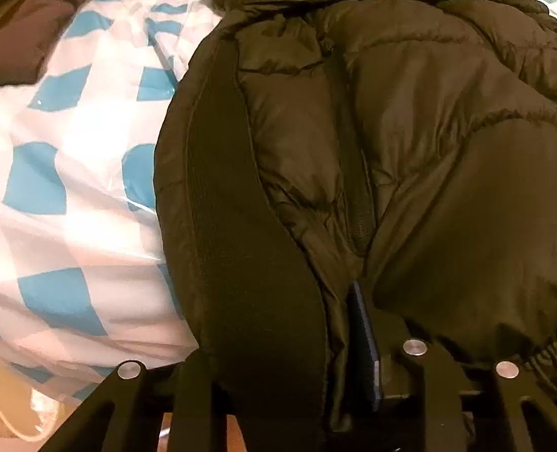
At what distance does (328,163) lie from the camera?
147mm

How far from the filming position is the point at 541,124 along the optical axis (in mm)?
115

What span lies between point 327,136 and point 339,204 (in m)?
0.04

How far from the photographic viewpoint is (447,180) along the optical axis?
124 mm

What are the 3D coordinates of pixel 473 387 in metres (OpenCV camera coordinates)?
(0.047, 0.042, 0.060)

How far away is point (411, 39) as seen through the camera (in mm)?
183

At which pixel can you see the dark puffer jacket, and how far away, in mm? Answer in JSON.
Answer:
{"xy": [443, 123], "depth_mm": 141}

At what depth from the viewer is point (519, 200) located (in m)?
0.10

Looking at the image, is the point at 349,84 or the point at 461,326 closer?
the point at 461,326

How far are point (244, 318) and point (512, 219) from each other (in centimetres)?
10.2

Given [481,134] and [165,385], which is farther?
[481,134]

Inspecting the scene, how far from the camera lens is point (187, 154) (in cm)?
13.0

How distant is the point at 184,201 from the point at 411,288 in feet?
0.30

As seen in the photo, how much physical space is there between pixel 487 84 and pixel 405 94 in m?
0.06

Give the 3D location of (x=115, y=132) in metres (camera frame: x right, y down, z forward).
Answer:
(-0.113, -0.061, 0.187)

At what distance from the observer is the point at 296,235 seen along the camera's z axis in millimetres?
128

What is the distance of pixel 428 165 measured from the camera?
0.14 meters

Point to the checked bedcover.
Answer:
[38, 204]

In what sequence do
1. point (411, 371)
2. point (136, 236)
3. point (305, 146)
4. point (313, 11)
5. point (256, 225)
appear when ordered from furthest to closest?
point (313, 11) > point (136, 236) > point (305, 146) > point (256, 225) > point (411, 371)
